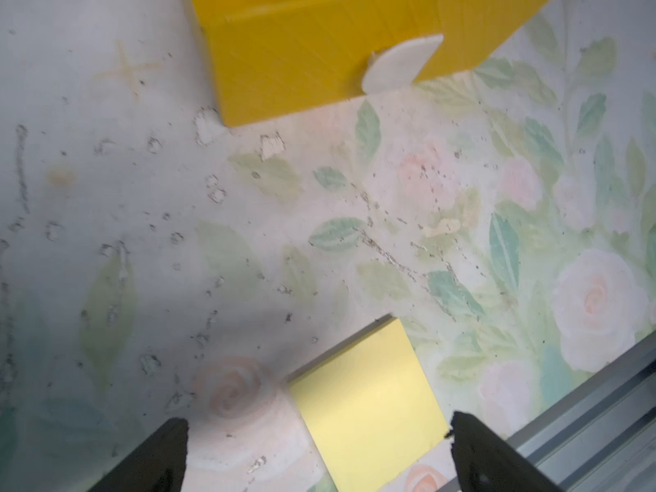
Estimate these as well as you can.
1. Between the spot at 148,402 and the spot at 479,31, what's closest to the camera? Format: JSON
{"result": "spot at 148,402"}
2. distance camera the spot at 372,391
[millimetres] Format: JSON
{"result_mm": 160}
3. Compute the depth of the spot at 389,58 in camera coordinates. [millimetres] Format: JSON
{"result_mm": 145}
